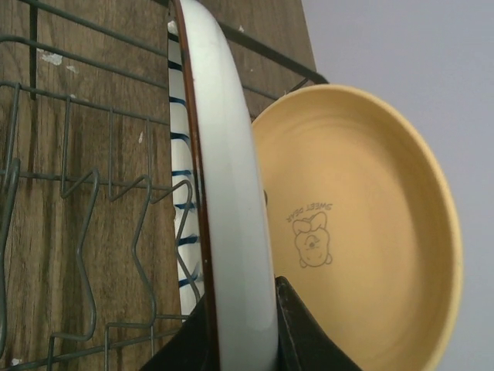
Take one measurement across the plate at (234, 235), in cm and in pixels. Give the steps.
Actual size ~ 1.4 cm
Edge pixels: (195, 189), (260, 179)
Size in the image = sqrt((260 - 195)**2 + (189 - 179)**2) = 66 px
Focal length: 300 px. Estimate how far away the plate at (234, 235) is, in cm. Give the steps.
Distance = focal length * actual size / size in the image = 300 * 1.4 / 66 = 6.4 cm
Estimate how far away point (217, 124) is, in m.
0.06
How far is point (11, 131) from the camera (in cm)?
20.0
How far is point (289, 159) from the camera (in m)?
0.23
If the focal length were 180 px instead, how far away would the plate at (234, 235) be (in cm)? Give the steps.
Distance = focal length * actual size / size in the image = 180 * 1.4 / 66 = 3.8 cm
